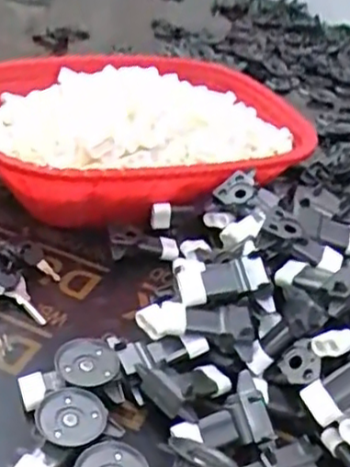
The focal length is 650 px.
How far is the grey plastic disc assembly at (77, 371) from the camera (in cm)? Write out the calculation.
Edges: (19, 389), (117, 352)
Real size ≈ 7.2 cm
Size in pixels = √((117 - 19)² + (389 - 352)²) = 105 px
Depth = focal length · real size / size in pixels = 650 · 7.2 / 105 = 44.6 cm
